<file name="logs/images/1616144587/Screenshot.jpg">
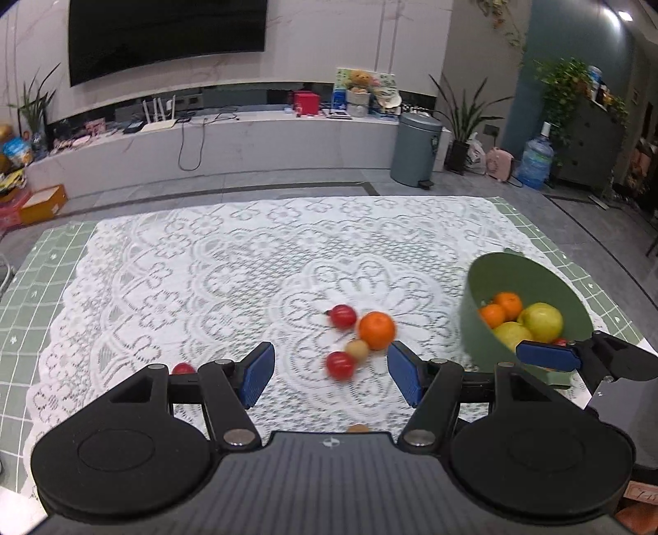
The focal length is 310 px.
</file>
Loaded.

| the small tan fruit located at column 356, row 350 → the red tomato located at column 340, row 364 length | 2.7 centimeters |
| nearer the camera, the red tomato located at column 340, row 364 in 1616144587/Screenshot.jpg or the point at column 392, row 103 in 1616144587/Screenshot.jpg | The red tomato located at column 340, row 364 in 1616144587/Screenshot.jpg |
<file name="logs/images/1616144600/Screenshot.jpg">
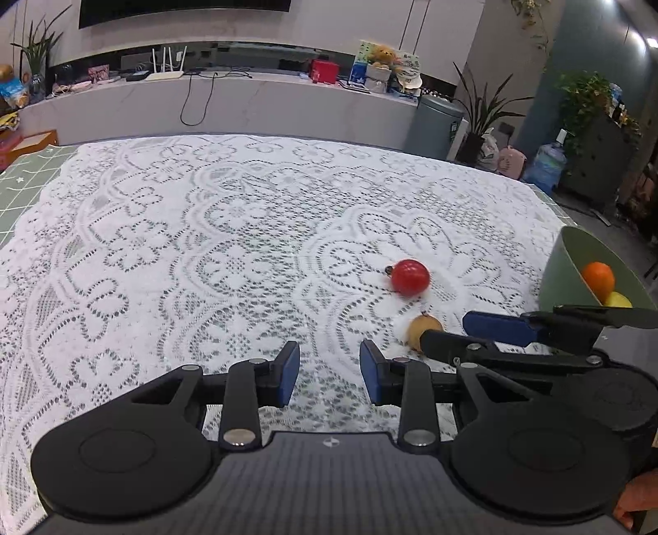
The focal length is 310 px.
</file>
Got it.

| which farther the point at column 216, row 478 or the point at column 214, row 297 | The point at column 214, row 297 |
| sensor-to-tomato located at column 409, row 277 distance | 23.9 centimeters |
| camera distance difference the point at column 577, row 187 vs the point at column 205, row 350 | 194.1 centimeters |
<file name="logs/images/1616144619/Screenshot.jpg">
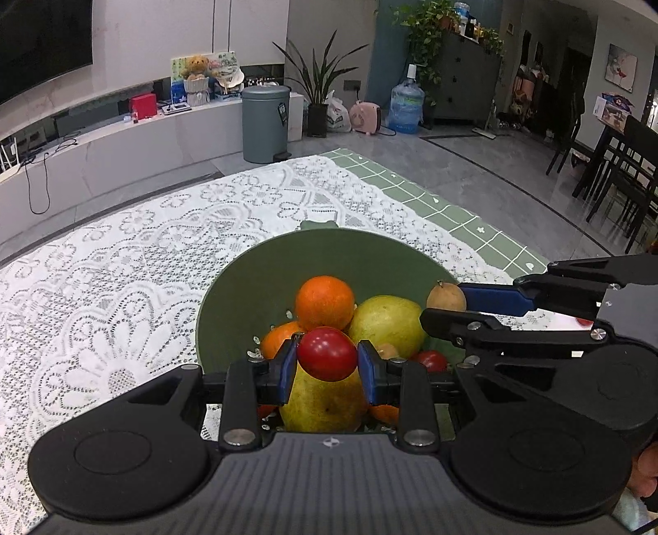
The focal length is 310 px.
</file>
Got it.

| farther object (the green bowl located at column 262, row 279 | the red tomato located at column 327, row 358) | The green bowl |
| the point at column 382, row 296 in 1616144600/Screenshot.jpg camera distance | 24.6 centimeters |
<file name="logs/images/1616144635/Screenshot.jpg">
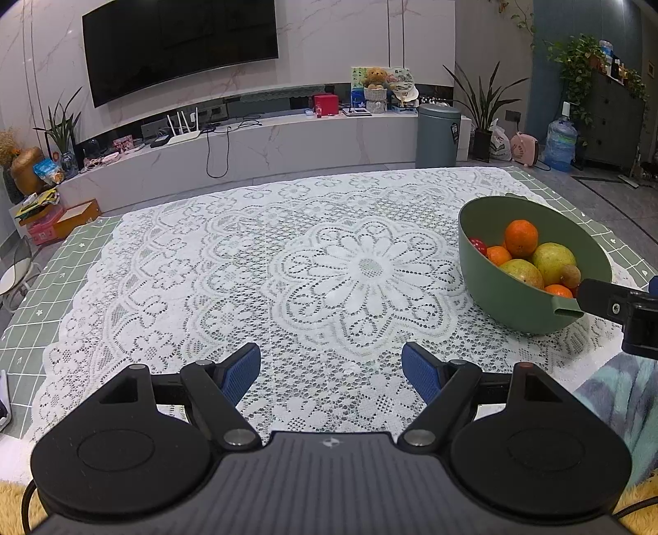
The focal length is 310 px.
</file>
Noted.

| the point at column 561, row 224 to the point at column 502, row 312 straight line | 18.2 centimeters |
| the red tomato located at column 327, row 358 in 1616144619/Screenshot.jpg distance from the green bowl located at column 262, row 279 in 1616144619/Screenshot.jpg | 12.7 centimeters |
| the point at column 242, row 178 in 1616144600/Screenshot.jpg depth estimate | 33.8 centimeters |
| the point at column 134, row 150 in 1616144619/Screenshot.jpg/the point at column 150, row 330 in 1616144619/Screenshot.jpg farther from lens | The point at column 134, row 150 in 1616144619/Screenshot.jpg |
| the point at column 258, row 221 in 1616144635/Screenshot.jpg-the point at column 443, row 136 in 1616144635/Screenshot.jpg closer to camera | The point at column 258, row 221 in 1616144635/Screenshot.jpg |
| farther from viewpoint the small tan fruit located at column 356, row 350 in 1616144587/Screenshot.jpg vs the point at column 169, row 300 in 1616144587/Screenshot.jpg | The point at column 169, row 300 in 1616144587/Screenshot.jpg |
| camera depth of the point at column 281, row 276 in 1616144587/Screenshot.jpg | 42.5 centimeters |
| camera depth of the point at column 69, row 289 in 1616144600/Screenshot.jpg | 17.9 centimeters |
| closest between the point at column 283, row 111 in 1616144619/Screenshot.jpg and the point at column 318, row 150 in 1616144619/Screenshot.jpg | The point at column 283, row 111 in 1616144619/Screenshot.jpg |
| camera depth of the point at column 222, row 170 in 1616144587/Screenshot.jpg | 160.6 centimeters |
